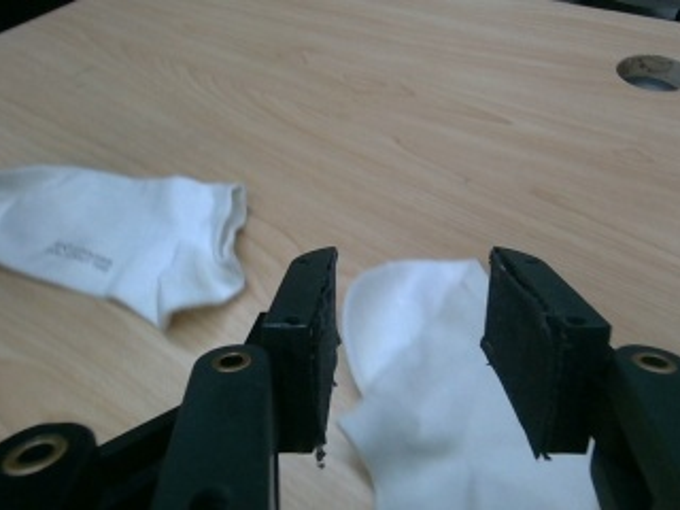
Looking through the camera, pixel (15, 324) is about 23.2 cm away.
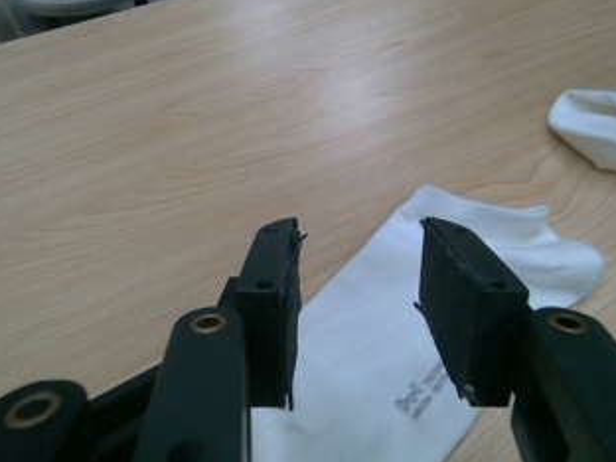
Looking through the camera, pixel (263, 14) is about 37.1 cm away.
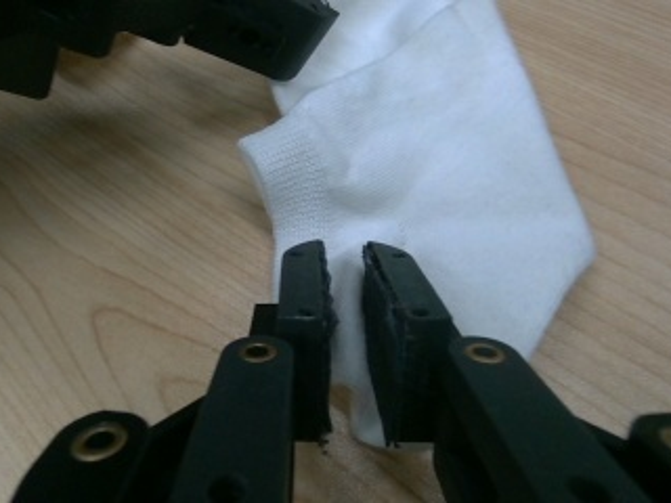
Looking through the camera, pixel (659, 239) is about 12.2 cm away.
